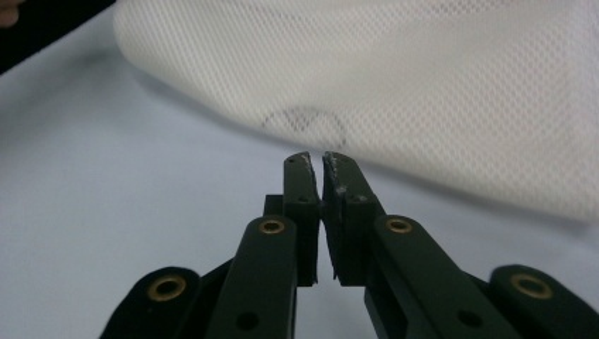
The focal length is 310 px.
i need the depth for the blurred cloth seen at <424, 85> 0.192 meters.
